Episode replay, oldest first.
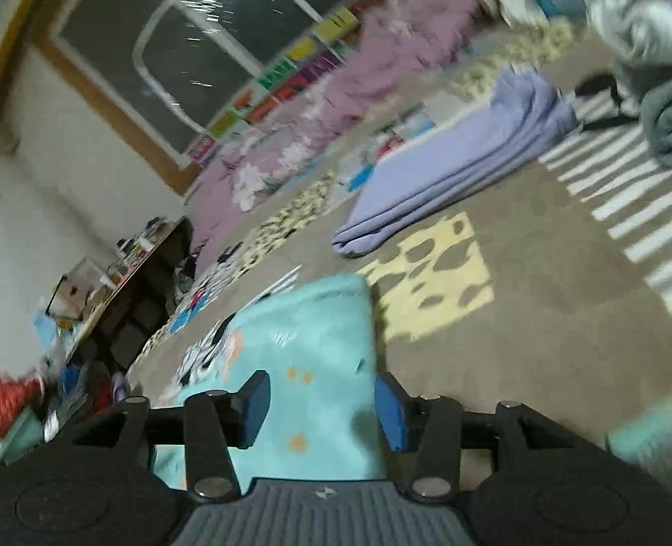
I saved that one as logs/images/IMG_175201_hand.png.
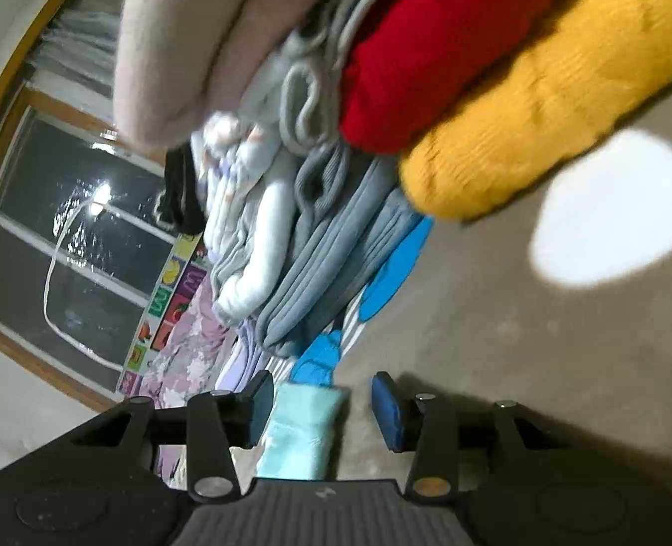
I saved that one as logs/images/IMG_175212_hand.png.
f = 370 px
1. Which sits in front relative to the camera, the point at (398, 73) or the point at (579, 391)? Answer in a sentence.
The point at (398, 73) and the point at (579, 391) differ in depth, and the closer of them is the point at (579, 391).
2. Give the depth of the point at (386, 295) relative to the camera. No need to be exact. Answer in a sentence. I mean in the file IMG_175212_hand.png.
In camera coordinates, the point at (386, 295) has a depth of 22 cm.
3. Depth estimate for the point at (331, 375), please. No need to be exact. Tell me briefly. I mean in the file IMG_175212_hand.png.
The depth at the point at (331, 375) is 24 cm.
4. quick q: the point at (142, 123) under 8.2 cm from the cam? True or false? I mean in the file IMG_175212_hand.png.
false
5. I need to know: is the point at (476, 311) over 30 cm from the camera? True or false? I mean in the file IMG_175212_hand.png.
false
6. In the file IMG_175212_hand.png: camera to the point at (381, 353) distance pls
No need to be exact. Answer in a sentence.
From the lens, the point at (381, 353) is about 19 cm away.
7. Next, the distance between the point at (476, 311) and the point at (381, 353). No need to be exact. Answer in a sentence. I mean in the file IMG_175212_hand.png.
The estimated distance from the point at (381, 353) to the point at (476, 311) is 7 cm.
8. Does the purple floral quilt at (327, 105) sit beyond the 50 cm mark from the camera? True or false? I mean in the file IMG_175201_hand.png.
true
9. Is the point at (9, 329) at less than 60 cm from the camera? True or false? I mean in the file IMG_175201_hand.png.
false
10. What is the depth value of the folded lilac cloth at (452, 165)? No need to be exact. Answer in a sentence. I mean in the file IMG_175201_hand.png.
The depth at the folded lilac cloth at (452, 165) is 32 cm.
